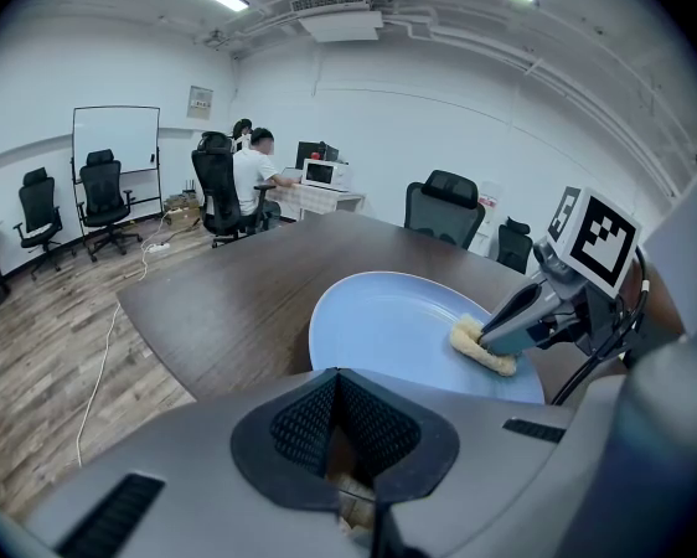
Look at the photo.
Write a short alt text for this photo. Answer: A robot gripper holds a pale yellow, spongy item on a blue plate on a dark table in an office.
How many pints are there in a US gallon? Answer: There are 8 US pints in a US gallon.
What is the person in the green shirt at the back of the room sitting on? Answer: A black office chair, but the shirt is white.
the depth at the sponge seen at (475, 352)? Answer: 7.2 in
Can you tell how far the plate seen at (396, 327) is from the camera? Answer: 8.7 in
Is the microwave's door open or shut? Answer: The microwave's door looks shut.
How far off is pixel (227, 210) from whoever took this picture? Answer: 52.7 in
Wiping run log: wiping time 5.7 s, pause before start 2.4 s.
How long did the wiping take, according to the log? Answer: 5.7 s
